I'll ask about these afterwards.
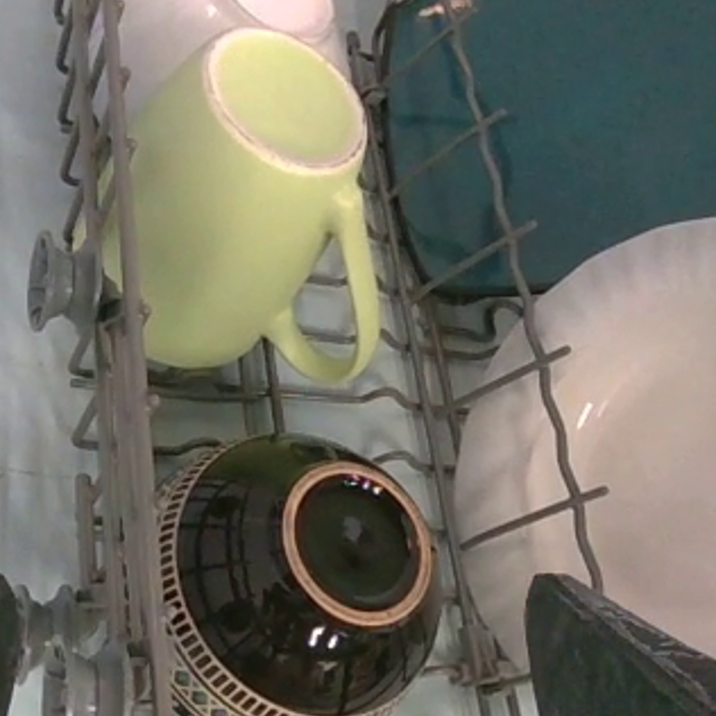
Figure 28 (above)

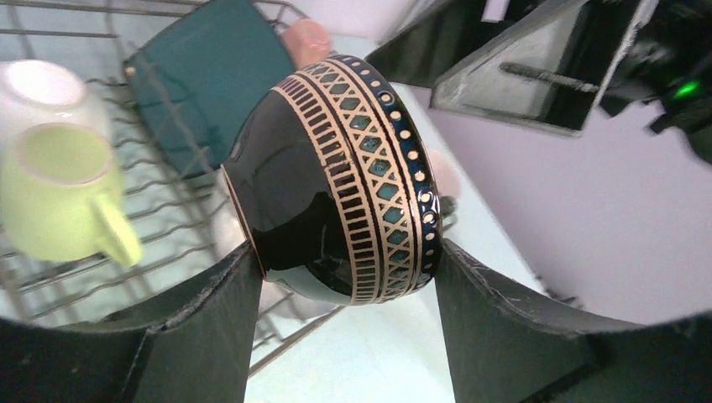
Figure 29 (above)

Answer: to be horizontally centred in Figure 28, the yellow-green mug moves right.
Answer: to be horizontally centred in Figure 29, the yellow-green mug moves right.
